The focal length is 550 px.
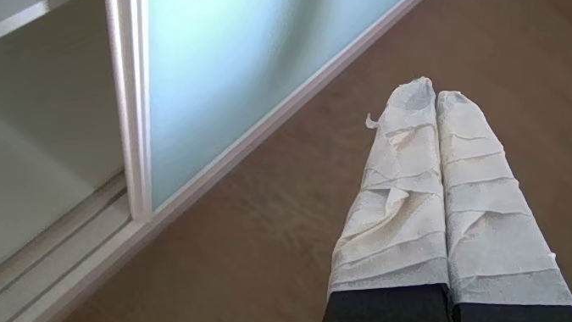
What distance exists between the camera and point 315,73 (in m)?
1.12

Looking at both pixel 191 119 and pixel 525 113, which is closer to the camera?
pixel 191 119

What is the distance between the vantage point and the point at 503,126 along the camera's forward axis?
1296 mm

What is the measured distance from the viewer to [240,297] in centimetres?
99.9

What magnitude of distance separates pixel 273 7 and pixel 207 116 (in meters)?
0.20

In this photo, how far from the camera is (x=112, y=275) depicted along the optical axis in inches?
38.44

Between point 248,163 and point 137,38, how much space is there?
0.61 m

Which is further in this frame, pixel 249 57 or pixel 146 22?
pixel 249 57

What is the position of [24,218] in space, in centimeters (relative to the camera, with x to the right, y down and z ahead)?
(-39.5, 8.5, 92.6)

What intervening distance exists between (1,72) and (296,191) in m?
0.56

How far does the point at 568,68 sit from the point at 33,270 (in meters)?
1.34

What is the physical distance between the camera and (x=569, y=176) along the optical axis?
1271 mm

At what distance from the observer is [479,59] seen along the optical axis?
1.38 metres

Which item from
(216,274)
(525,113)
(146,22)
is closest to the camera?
(146,22)

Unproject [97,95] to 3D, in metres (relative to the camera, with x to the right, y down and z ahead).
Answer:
(-0.330, -0.119, 1.042)

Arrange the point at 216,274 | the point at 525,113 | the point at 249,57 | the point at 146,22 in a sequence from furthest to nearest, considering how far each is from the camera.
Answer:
1. the point at 525,113
2. the point at 216,274
3. the point at 249,57
4. the point at 146,22

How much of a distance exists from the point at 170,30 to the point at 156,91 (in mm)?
98

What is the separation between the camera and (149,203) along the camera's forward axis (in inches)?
35.01

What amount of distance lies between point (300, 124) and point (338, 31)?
0.799ft

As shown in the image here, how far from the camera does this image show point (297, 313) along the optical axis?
100.1 cm

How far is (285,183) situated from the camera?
3.657 feet

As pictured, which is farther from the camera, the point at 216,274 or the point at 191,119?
the point at 216,274

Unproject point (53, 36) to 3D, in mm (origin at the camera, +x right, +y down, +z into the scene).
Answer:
(-420, -232, 1078)
